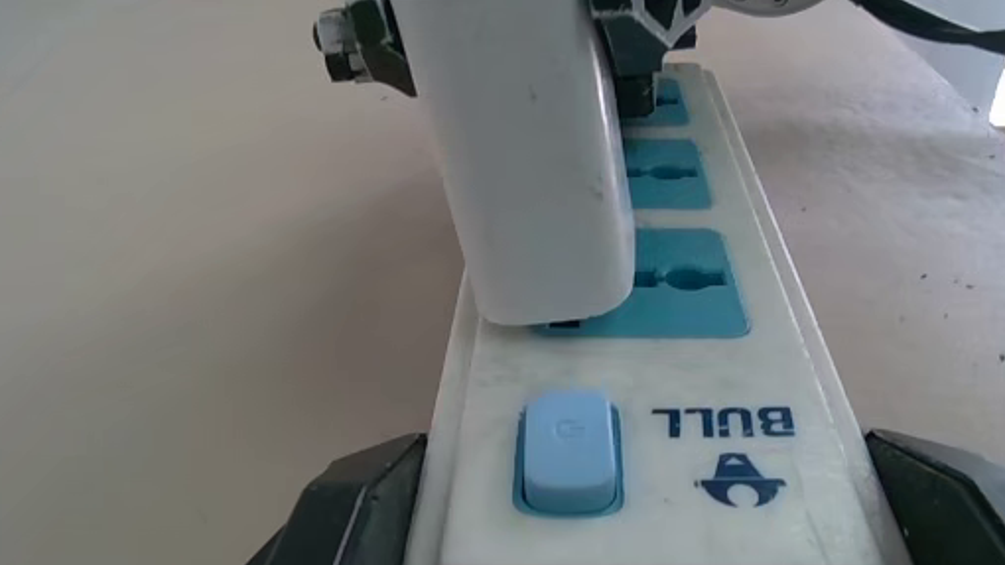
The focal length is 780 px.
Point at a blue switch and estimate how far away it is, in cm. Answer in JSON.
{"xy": [564, 453], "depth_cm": 9.4}
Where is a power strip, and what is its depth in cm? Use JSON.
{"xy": [726, 518], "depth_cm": 9.0}
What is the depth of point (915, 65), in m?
0.28
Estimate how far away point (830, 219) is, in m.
0.21
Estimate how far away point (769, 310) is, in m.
0.12
